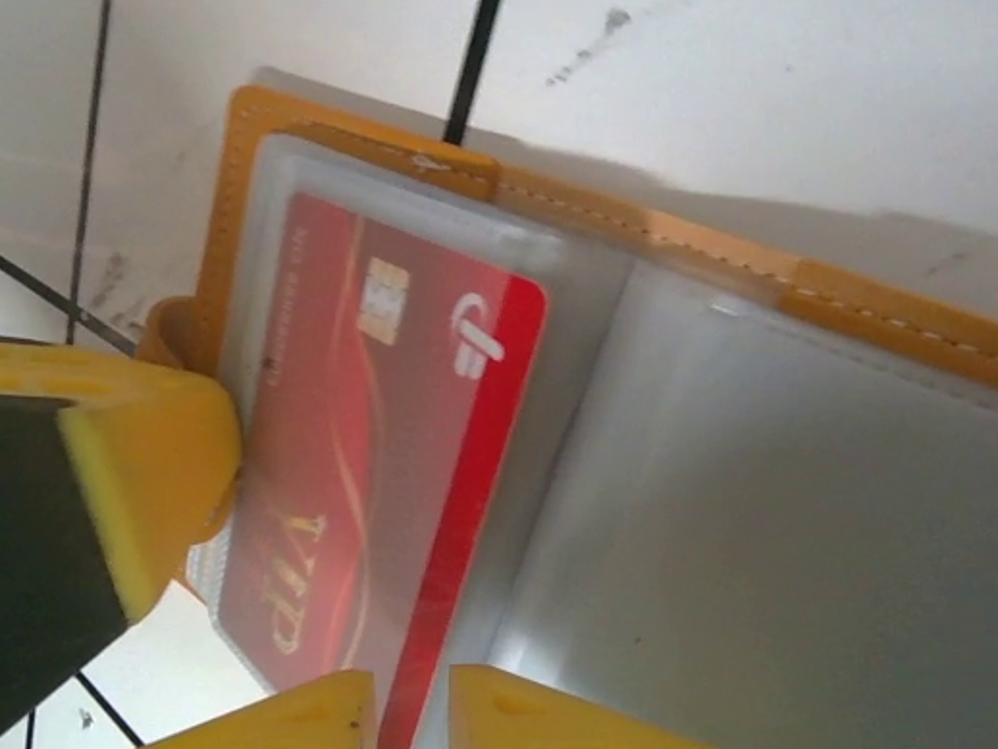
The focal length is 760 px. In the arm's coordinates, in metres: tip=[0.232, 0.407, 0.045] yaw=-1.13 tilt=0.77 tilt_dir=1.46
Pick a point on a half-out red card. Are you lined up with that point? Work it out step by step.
Half-out red card: pixel (403, 339)
Going straight down, the gripper lands at: (506, 653)
Error right in the picture ≈ -0.012 m
Error up in the picture ≈ 0.045 m
Picture right, in the arm's axes = (cos(yaw), sin(yaw)) = (cos(-1.13), sin(-1.13)) = (0.427, -0.904)
Picture up, in the arm's axes = (-sin(yaw), cos(yaw)) = (0.904, 0.427)
Move = error right · picture right + error up · picture up = -0.012 · (0.427, -0.904) + 0.045 · (0.904, 0.427) = (0.036, 0.030) m
New position = tip + move = (0.232, 0.407) + (0.036, 0.030) = (0.268, 0.437) m
Length of the move = √(0.036² + 0.030²) = 0.047 m
Lined up (within 0.02 m)? 0.047 ≥ 0.02, so no
